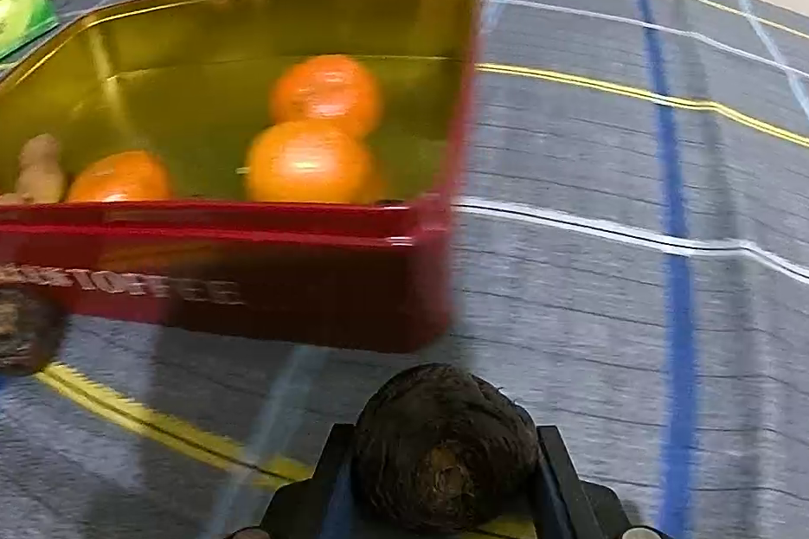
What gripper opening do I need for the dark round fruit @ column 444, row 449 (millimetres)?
35 millimetres
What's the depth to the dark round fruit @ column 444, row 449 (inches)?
4.0 inches
